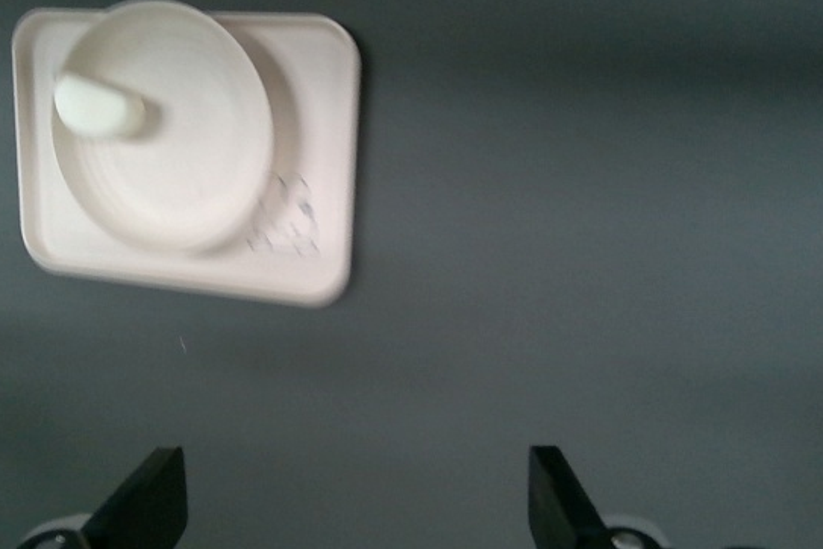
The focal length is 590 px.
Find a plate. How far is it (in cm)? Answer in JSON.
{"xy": [176, 185], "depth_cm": 49.2}
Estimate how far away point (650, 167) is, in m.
0.421
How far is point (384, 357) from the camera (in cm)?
48.9
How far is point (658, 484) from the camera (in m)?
0.459
